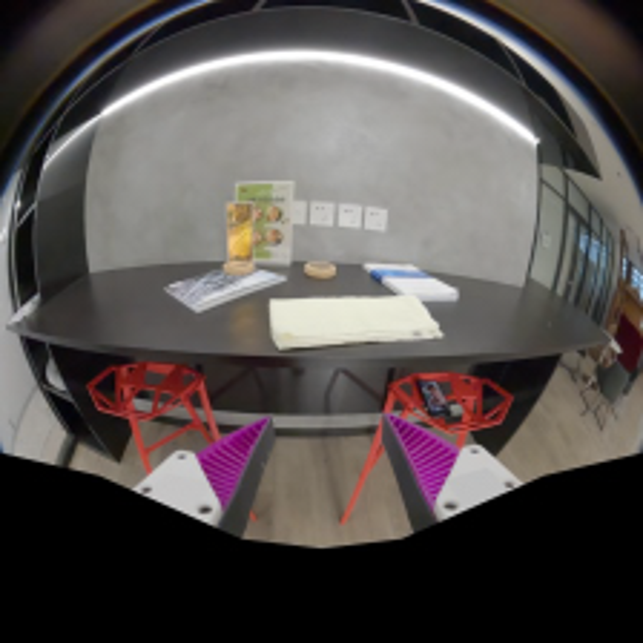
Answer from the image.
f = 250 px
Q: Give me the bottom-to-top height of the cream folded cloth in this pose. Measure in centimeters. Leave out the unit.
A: 3
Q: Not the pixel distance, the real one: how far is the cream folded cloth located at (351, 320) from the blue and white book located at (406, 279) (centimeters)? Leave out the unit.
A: 37
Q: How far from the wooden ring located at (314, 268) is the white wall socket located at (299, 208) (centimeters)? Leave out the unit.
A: 26
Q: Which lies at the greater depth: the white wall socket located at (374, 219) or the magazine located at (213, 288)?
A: white wall socket
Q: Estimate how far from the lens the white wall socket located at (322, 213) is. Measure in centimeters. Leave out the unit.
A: 87
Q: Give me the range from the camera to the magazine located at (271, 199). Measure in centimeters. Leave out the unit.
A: 78
